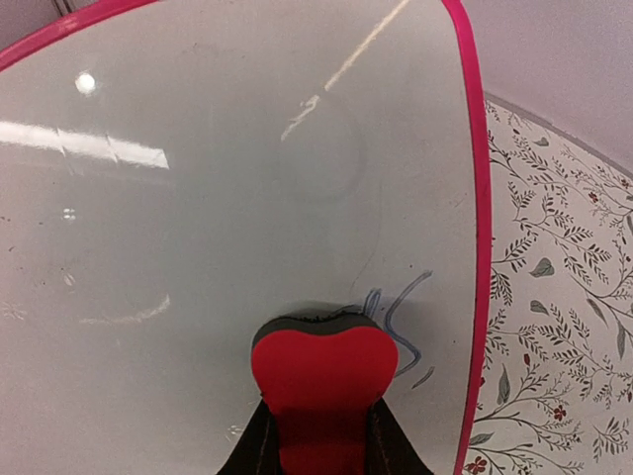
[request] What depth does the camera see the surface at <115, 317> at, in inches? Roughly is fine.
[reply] 3
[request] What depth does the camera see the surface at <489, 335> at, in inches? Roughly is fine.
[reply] 9
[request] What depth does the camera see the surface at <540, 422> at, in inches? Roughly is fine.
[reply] 8
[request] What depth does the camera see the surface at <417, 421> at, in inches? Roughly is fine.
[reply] 5
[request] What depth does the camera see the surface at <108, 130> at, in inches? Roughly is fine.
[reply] 3
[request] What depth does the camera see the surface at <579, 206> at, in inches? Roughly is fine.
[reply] 12
